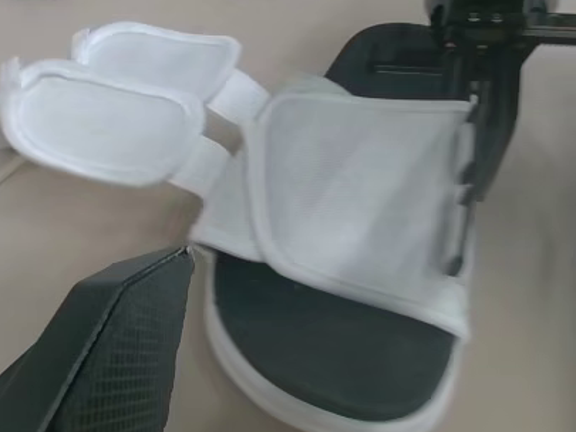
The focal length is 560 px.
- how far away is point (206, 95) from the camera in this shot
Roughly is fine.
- 32 cm or so.
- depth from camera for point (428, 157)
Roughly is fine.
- That's 25 cm.
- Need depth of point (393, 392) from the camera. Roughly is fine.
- Depth: 19 cm.
